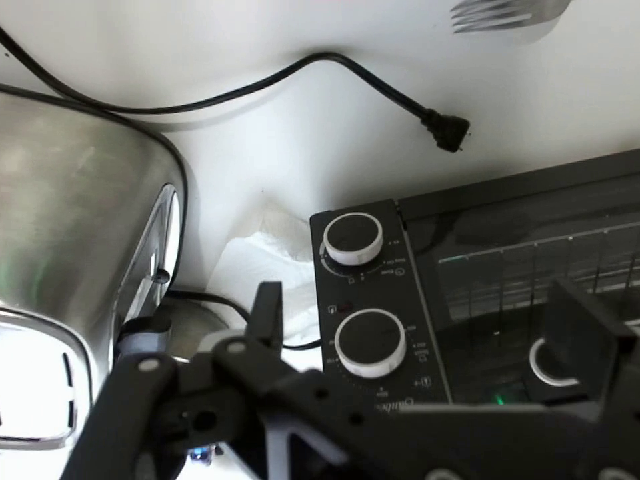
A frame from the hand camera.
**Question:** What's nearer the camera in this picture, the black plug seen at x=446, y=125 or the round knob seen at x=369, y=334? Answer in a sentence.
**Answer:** The nearer to the camera, of the black plug seen at x=446, y=125 and the round knob seen at x=369, y=334, is the round knob.

